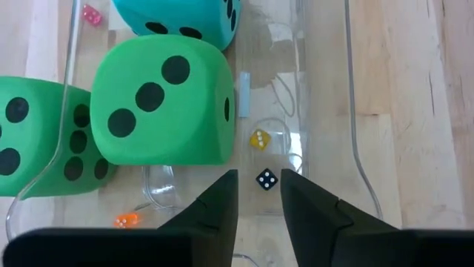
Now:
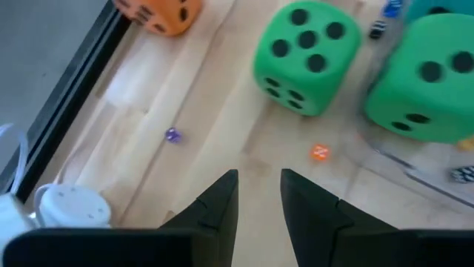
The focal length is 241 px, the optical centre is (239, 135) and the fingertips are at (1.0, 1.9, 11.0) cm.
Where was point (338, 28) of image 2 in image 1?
[19, 105]
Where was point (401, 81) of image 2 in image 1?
[100, 149]
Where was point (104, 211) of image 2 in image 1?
out of view
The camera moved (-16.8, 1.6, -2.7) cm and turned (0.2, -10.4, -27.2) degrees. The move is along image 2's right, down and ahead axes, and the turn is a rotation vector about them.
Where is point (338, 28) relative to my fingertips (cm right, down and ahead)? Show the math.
In image 1: (19, 105)
Lens distortion: small
Corrected for the turn = (19, 105) rotated by (-0.2, 10.4, 27.2) degrees = (119, 33)
Shift in x = 119 − 338 = -219 px
Pixels from centre = 119 − 239 = -120 px
Depth = (focal length × move right − pixels from centre × move ahead) / shift = (241 × (-16.8) − (-120) × (-2.7)) / (-219) = (-4048.8 − 324) / (-219) = -4372.8 / (-219) = 20.0 cm
Right of the camera = (x − centre x) × depth / focal length = (338 − 239) × 20.0 / 241 = 8.2 cm
Down from the camera = (y − centre y) × depth / focal length = (28 − 135) × 20.0 / 241 = -8.9 cm
From the fingertips = (right, down, depth) − fingertips = (8.2, -8.9, 20.0) − (1.0, 1.9, 11.0) = (7.2, -10.8, 9.0) cm
Would the fingertips close on that exact spot? no
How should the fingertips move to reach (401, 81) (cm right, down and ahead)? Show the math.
In image 1: (100, 149)
Lens distortion: small
Corrected for the turn = (100, 149) rotated by (-0.2, 10.4, 27.2) degrees = (160, 98)
Shift in x = 160 − 401 = -241 px
Pixels from centre = 160 − 239 = -79 px
Depth = (focal length × move right − pixels from centre × move ahead) / shift = (241 × (-16.8) − (-79) × (-2.7)) / (-241) = (-4048.8 − 213.3) / (-241) = -4262.1 / (-241) = 17.7 cm
Right of the camera ≈ 12.1 cm
Down from the camera ≈ -4.0 cm
From the fingertips = (right, down, depth) − fingertips = (12.1, -4.0, 17.7) − (1.0, 1.9, 11.0) = (11.1, -5.9, 6.7) cm
Would the fingertips close on that exact spot? no
